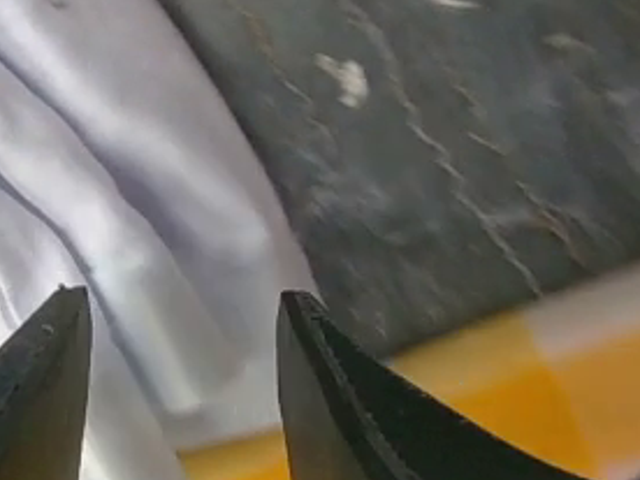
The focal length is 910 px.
* **point (237, 263) depth (from camera):** 0.172 m.
* **point (124, 372) camera range:** 0.166 m.
* **camera range to point (379, 47):** 0.169 m.
* **point (617, 182) range from camera:** 0.178 m.
* **true distance point (124, 372) to point (348, 149):** 0.060 m.
